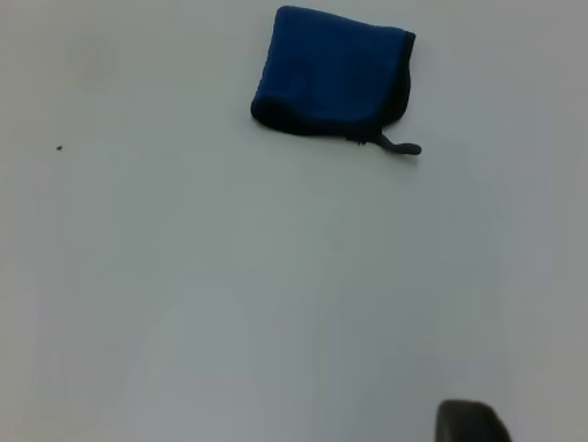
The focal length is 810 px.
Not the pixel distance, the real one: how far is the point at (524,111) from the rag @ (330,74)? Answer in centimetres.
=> 14.7 cm
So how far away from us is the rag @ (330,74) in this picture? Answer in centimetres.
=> 61.7 cm
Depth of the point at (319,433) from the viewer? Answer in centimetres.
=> 47.4 cm
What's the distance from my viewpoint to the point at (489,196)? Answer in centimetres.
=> 57.5 cm
